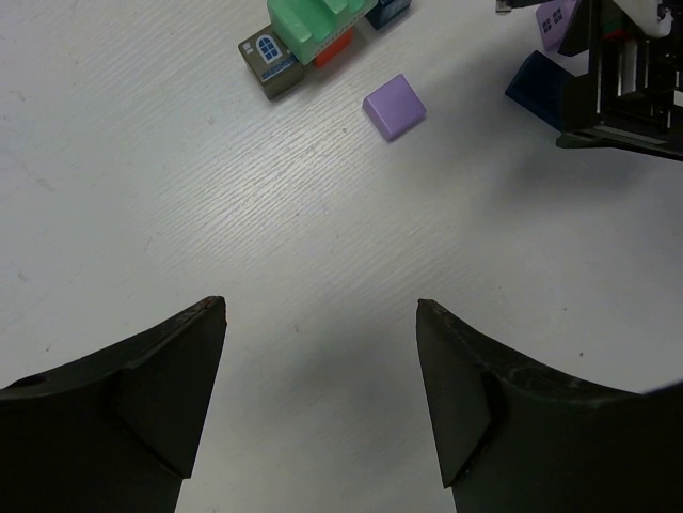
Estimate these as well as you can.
Query: Which way should I push the brown windowed block at (269, 59) to get it closer to the plain purple cube at (394, 105): right or left, from the camera's view?
Result: right
Query: After swapping the positions of the brown windowed block at (269, 59) and the plain purple cube at (394, 105) in an editor, which side of the brown windowed block at (269, 59) is the plain purple cube at (394, 105) on, right or left?
Result: left
Query: In a NumPy image array indexed as img[row, col] with row 0 at the top, is the row index of the green block at (310, 21) larger than that of the plain purple cube at (394, 105)?
Result: no
